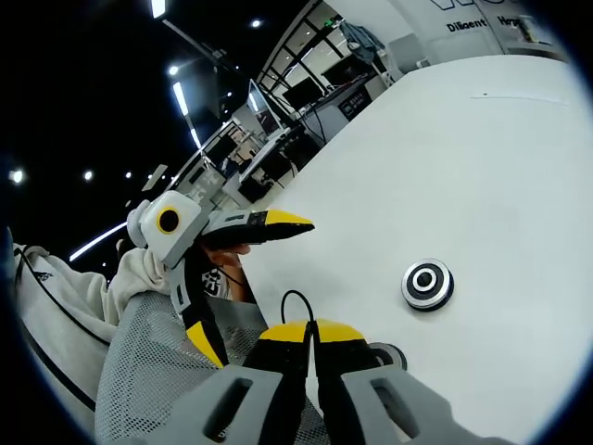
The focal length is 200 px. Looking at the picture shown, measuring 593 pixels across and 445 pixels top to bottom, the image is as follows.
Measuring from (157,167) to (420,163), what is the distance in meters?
5.103

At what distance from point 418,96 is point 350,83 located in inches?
71.49

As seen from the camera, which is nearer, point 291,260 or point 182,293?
point 182,293

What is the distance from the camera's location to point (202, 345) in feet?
0.411

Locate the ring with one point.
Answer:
[295, 300]

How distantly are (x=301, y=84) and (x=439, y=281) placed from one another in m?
2.758

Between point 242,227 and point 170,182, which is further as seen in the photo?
point 170,182

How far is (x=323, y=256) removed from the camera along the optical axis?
26.4 centimetres

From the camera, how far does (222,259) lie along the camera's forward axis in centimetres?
25.2

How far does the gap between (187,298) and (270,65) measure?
14.849 feet

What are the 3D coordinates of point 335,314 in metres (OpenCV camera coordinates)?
(0.031, 0.090, 0.187)

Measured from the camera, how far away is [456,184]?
0.177 metres

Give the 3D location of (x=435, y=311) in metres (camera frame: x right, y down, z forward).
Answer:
(0.103, 0.067, 0.120)

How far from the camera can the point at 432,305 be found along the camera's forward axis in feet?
0.385

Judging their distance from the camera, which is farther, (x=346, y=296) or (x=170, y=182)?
(x=170, y=182)

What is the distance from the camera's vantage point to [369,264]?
0.202 meters

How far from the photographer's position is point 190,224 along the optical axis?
0.189 m

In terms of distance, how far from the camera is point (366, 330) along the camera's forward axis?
0.153 meters
